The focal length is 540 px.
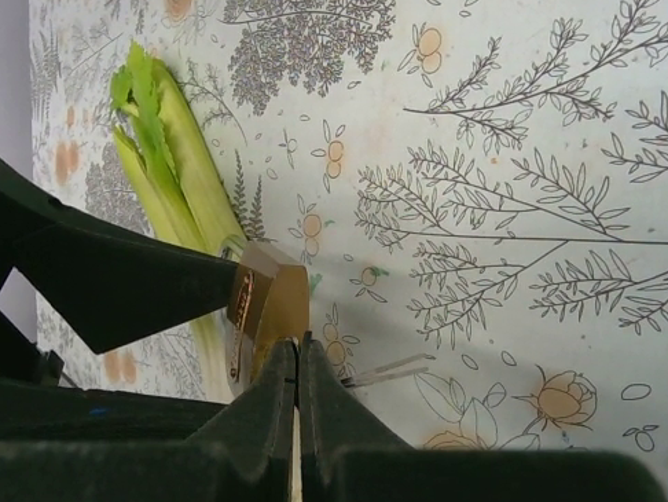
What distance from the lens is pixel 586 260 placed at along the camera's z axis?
0.165 m

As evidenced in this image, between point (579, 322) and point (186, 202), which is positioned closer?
point (579, 322)

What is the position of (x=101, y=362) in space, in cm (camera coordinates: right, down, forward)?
(-21.6, 10.3, 48.2)

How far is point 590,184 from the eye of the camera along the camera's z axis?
6.47 inches

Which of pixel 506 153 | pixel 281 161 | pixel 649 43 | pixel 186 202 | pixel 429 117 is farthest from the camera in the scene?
pixel 186 202

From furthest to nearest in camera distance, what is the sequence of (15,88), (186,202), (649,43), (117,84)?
(15,88) → (117,84) → (186,202) → (649,43)

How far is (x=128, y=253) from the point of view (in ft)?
0.655

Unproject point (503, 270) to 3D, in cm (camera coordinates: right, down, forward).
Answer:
(5.7, 0.7, 18.5)

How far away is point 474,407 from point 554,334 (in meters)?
0.041

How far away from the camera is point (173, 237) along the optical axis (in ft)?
1.028

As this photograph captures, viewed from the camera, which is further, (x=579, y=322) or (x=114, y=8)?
(x=114, y=8)

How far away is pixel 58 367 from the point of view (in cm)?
21.2

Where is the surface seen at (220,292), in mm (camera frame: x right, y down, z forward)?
(-46, 17, 216)

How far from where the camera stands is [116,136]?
37.2 cm

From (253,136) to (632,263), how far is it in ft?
0.641

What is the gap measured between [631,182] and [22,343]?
220 mm

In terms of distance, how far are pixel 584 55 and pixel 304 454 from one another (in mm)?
147

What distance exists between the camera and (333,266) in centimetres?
24.7

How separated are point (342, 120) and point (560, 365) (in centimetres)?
13.4

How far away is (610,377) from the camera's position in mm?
160

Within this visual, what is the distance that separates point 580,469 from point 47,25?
664mm

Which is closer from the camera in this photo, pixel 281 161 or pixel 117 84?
pixel 281 161

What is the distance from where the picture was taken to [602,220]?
0.162 metres
